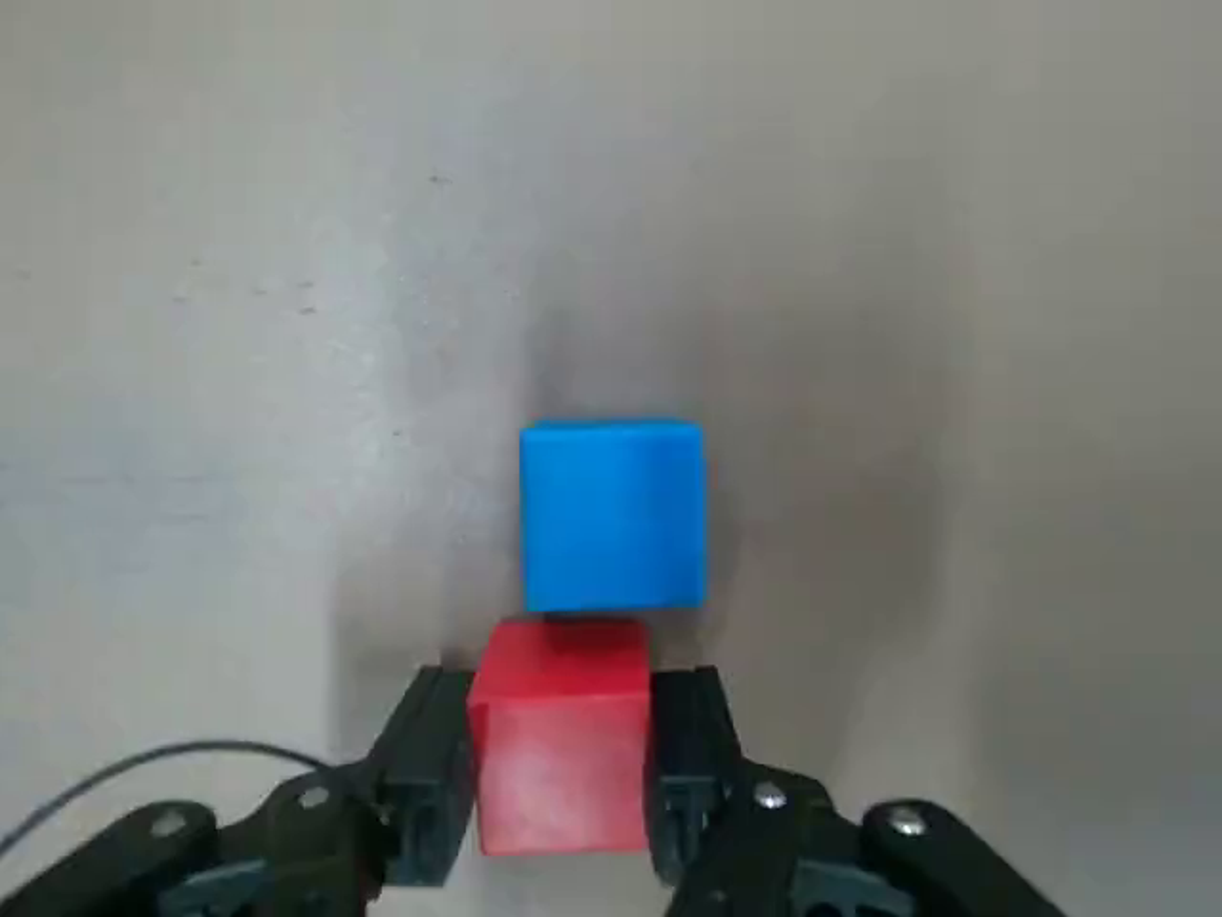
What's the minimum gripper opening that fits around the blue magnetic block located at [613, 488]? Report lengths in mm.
34
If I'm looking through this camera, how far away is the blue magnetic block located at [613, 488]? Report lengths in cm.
14.0
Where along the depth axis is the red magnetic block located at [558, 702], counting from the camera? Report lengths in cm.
12.9
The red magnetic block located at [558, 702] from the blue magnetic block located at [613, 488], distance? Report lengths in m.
0.040
